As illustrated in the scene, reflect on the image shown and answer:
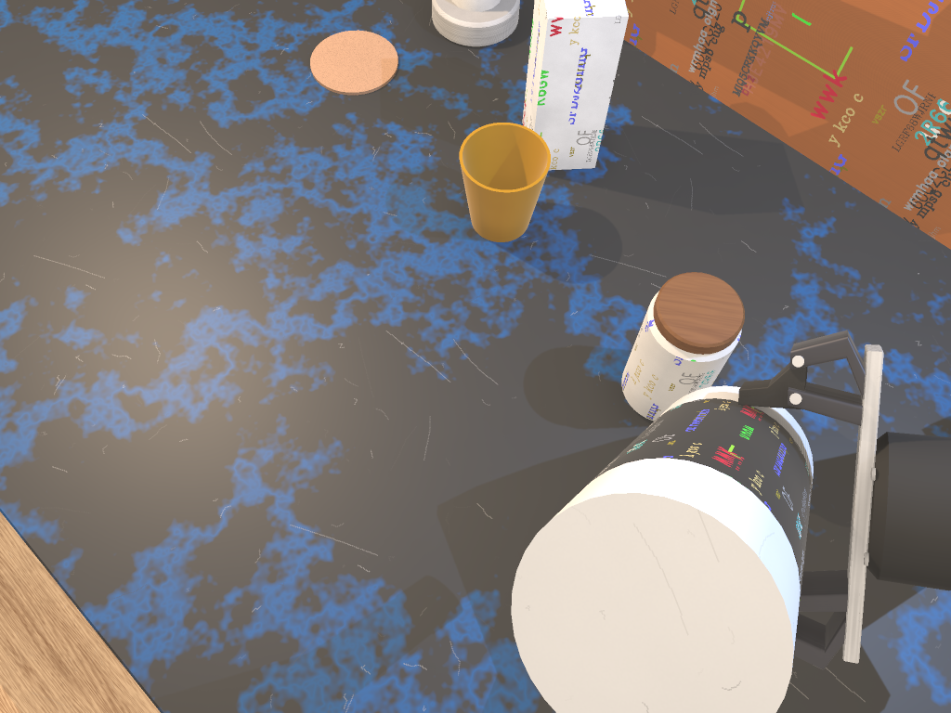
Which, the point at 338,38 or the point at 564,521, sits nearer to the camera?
the point at 564,521

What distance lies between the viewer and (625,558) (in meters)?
0.224

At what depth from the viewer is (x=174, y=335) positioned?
801 millimetres

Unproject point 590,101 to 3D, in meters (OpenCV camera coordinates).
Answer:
(0.113, -0.252, 0.824)

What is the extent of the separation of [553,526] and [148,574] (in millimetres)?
563

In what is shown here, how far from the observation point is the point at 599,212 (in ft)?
2.903

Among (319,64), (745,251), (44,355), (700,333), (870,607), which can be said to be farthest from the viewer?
(319,64)

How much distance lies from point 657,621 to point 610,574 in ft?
0.056

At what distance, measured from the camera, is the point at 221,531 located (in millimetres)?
711

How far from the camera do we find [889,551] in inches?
12.26

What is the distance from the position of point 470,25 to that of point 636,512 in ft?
2.831

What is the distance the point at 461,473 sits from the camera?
741 millimetres

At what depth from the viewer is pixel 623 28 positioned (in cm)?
74.9

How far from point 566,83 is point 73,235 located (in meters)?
0.521

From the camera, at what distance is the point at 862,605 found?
333 millimetres

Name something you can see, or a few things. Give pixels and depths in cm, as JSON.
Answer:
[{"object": "bottle", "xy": [674, 568], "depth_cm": 21.9}, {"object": "jar", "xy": [682, 342], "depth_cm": 64.7}]

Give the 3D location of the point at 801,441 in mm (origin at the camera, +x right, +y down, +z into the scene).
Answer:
(140, 37, 359)

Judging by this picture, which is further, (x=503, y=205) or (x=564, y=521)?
(x=503, y=205)
